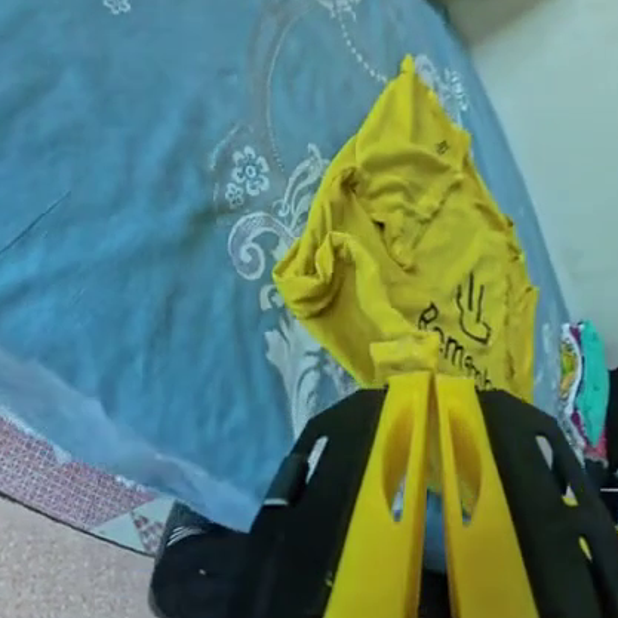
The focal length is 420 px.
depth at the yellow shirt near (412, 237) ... 76.5 cm
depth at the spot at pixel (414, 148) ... 77.8 cm
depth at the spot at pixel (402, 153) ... 74.2 cm
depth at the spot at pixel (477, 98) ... 128.2 cm
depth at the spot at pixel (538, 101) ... 133.3 cm
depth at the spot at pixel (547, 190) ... 158.8 cm
